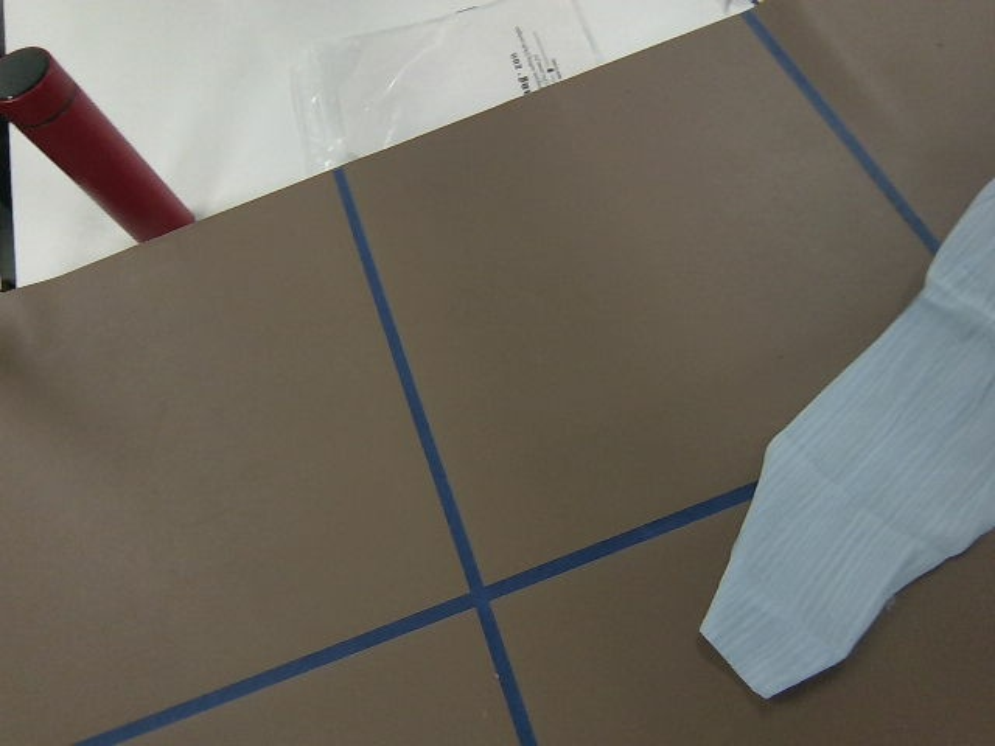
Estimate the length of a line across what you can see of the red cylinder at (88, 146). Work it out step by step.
Real span: about 5.5 cm
Endpoints: (62, 171), (112, 125)
Apparent span = sqrt((112 - 62)^2 + (171 - 125)^2) = 68 px
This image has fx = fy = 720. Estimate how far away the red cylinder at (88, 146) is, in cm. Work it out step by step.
Depth = focal length * real span / apparent span = 720 * 5.5 / 68 = 58.2 cm
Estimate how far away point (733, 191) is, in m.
0.572
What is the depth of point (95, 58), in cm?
80.4
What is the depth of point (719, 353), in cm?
52.0
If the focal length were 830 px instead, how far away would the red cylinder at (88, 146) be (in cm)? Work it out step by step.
Depth = focal length * real span / apparent span = 830 * 5.5 / 68 = 67.1 cm
